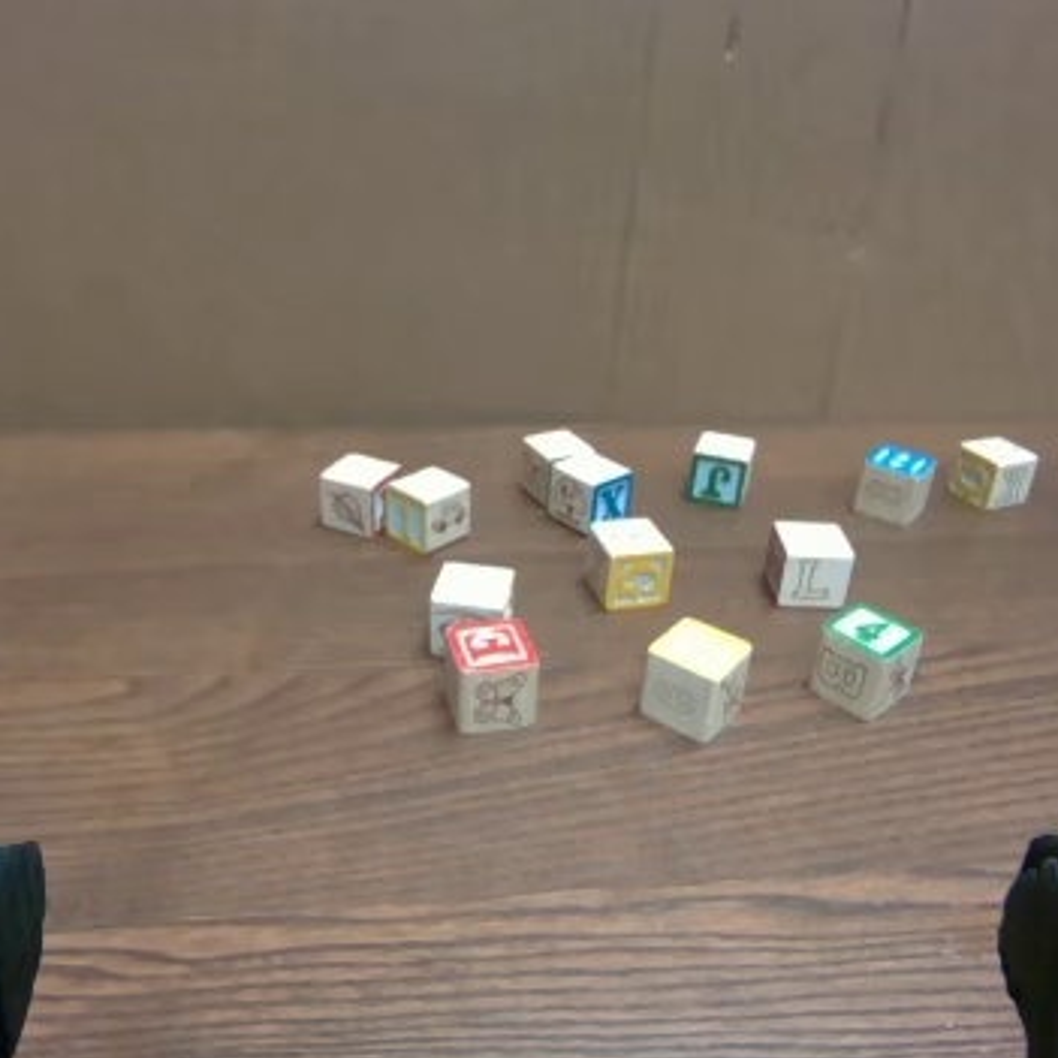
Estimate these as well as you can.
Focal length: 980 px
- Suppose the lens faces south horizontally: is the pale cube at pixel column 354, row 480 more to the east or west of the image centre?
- East
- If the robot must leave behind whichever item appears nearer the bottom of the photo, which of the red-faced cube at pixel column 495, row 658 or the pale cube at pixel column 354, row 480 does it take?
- The pale cube
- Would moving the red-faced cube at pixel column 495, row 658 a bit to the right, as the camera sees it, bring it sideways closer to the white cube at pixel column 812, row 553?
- Yes
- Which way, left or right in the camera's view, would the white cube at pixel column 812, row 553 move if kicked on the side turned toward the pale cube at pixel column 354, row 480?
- Right
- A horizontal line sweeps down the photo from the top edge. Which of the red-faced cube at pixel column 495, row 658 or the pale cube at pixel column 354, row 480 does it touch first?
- The pale cube
